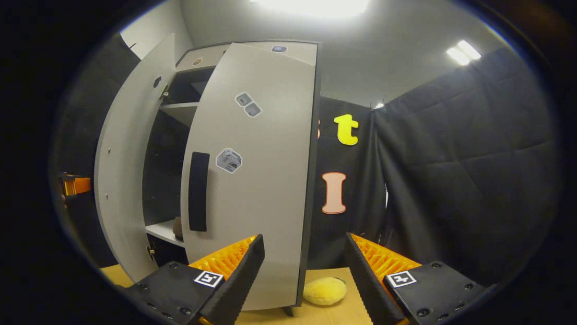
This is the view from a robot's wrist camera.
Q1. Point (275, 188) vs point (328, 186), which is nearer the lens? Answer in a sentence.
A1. In this photo, of point (275, 188) and point (328, 186), the one closer to the camera is point (275, 188).

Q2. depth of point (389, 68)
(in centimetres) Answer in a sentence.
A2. In camera coordinates, point (389, 68) has a depth of 110.9 centimeters.

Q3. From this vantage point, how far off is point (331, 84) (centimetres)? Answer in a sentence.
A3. Point (331, 84) appears at a camera distance of 116.9 centimeters.

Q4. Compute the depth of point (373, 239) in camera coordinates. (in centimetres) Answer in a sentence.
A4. Point (373, 239) lies at roughly 90.1 centimeters from the camera.

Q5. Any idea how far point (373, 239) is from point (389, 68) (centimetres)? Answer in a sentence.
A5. A straight line from point (373, 239) to point (389, 68) would be 165.2 centimeters long.

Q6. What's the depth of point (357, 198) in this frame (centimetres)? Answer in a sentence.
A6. Point (357, 198) appears at a camera distance of 104.0 centimeters.

